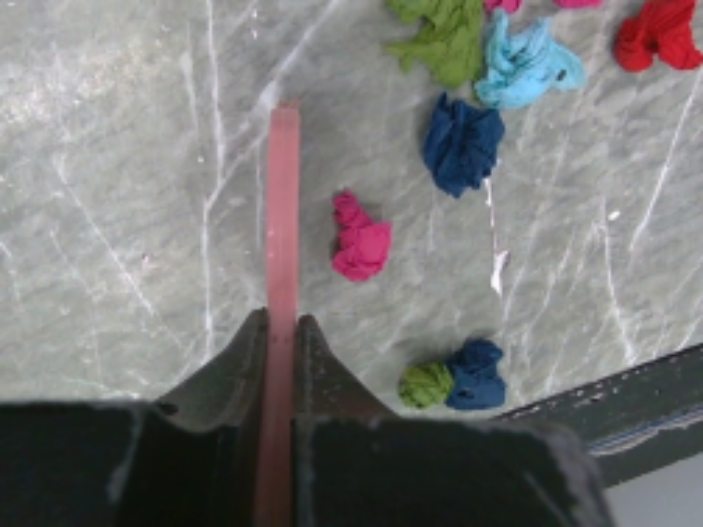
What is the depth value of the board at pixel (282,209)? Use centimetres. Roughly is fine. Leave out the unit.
14
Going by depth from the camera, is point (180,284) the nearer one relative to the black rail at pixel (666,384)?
Yes.
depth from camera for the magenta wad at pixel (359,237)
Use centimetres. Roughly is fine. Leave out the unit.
26
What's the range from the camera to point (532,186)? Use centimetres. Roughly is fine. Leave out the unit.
30
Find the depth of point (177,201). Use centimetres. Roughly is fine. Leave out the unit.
25
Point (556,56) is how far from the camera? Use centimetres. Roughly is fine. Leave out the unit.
27
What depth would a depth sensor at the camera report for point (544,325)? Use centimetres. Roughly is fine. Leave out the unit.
35
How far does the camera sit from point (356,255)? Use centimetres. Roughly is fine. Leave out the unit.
27
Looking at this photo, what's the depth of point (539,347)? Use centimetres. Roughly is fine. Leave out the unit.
35
